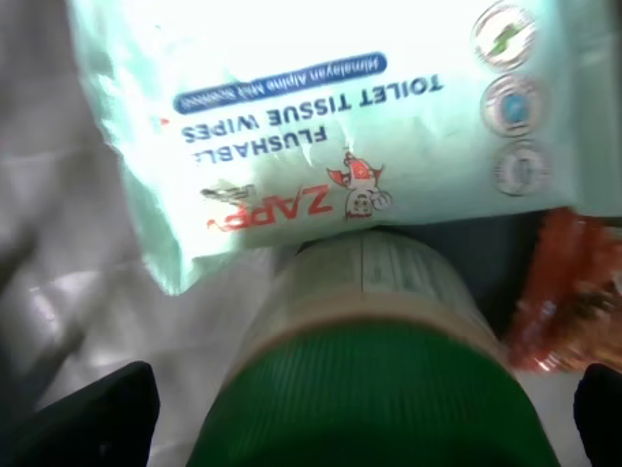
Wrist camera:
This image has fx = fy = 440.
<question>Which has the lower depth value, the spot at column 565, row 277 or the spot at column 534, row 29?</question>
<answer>spot at column 534, row 29</answer>
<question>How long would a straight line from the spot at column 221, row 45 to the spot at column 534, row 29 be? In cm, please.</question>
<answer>7.1</answer>
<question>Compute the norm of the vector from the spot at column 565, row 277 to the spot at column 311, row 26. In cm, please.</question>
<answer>9.7</answer>
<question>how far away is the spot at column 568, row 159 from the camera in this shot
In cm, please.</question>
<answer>10.2</answer>
